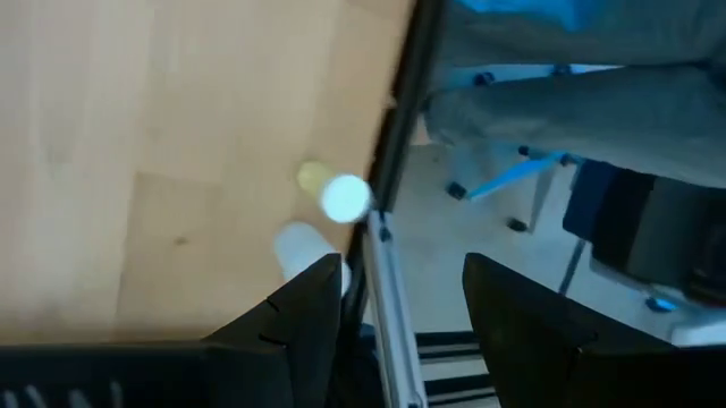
For this image, determine the depth of point 343,338. Answer in a sentence.
In this image, the depth of point 343,338 is roughly 11.1 in.
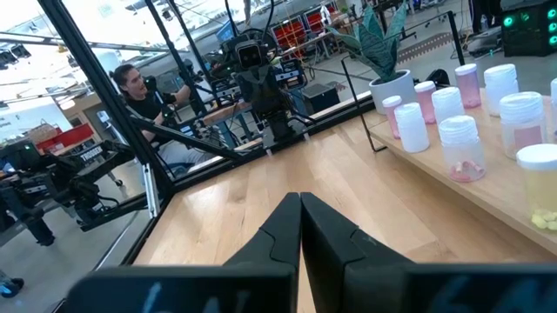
For this image, determine the depth of point 222,163. Answer in a sentence.
In this image, the depth of point 222,163 is roughly 31.8 in.
